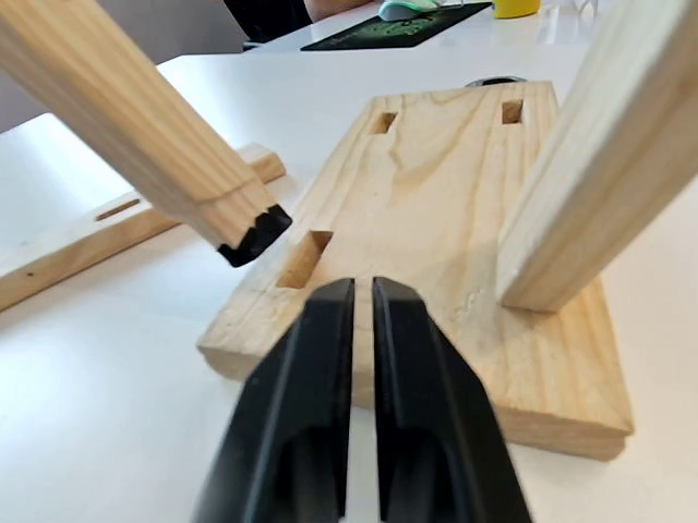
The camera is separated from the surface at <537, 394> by 0.09 m.
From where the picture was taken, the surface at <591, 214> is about 0.08 m away.
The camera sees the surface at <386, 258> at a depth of 0.14 m.
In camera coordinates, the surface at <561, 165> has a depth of 0.08 m.
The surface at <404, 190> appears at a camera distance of 0.17 m.
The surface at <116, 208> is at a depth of 0.23 m.
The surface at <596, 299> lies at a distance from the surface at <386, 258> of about 0.07 m.
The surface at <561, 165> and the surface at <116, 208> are 0.26 m apart.
